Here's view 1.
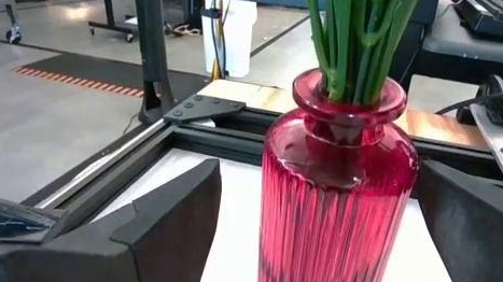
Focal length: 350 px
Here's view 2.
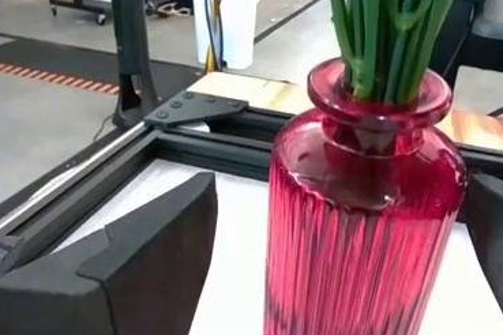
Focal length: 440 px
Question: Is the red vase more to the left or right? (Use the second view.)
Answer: Right.

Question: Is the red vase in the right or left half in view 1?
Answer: Right.

